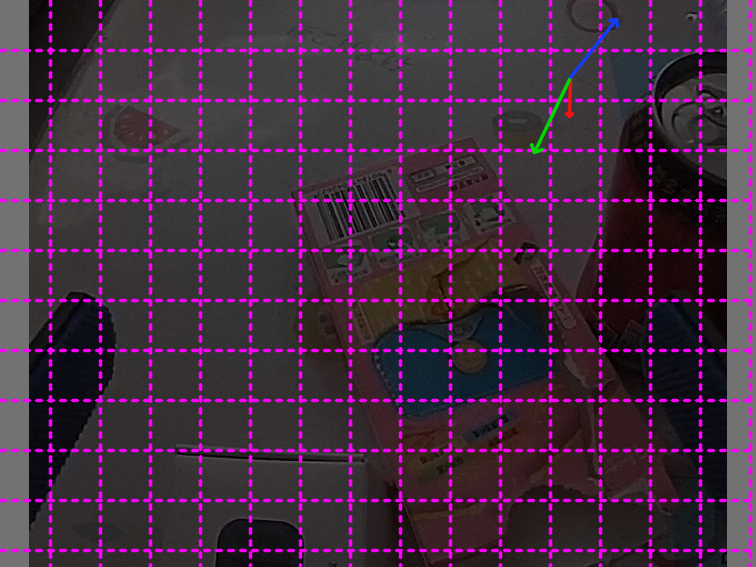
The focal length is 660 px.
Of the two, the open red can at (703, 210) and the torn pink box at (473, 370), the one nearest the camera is the open red can.
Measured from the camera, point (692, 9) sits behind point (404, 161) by 0.078 metres.
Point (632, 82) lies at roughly 0.326 metres from the camera.
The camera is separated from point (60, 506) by 0.230 metres.
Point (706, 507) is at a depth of 0.212 metres.
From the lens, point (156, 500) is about 0.232 metres away.
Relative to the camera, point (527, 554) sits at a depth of 0.213 metres.
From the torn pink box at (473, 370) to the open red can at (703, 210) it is 0.105 metres.
